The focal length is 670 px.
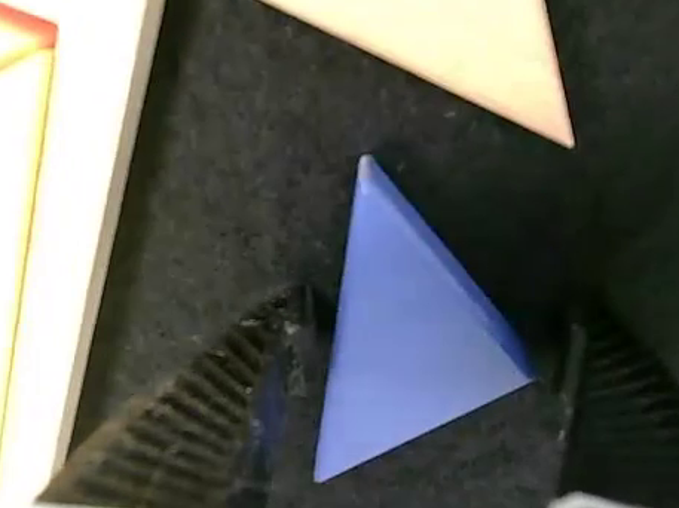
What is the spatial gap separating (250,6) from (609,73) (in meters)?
0.050

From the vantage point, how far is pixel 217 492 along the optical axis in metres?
0.086

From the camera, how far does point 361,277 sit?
10.6 cm

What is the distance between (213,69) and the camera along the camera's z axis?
0.315 feet

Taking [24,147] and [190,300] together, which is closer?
[24,147]

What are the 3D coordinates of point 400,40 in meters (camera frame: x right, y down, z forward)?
(0.008, -0.028, 0.086)

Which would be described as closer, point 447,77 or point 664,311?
point 447,77

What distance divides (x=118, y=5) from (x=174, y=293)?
51 mm

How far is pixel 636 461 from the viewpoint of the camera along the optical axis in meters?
0.086

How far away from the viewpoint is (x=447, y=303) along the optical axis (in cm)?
10.7

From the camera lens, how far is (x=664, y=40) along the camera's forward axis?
89mm

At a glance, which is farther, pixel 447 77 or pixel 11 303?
pixel 11 303

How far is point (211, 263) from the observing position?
115 mm

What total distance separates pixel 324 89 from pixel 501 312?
1.93 inches

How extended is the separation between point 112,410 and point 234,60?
7.6cm

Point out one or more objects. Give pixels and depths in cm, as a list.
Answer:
- blue triangle [398,348]: 11.3 cm
- tray [103,125]: 9.5 cm

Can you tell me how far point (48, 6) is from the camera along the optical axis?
0.283 ft

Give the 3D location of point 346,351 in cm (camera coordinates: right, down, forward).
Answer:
(0.1, 1.6, 11.4)
